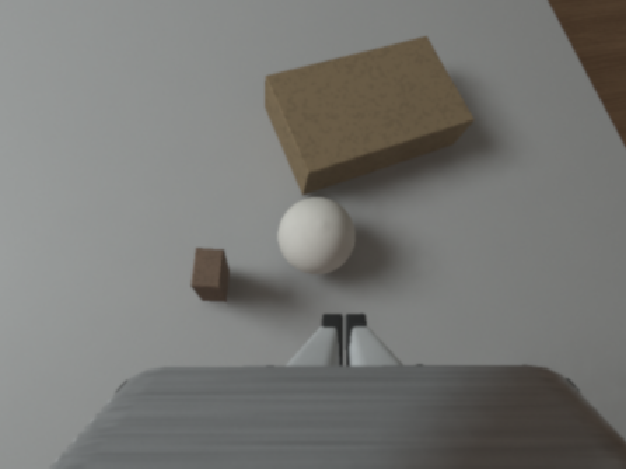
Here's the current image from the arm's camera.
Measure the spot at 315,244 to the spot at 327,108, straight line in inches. 4.5 inches.
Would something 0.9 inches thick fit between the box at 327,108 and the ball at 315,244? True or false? False.
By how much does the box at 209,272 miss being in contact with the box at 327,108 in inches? 3.3 inches.
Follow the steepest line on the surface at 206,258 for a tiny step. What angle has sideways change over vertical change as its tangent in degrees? 90 deg.
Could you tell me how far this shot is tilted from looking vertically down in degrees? 18 deg.
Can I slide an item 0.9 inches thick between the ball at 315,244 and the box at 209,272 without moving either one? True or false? True.
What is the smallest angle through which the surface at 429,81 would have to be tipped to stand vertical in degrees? 90 deg.
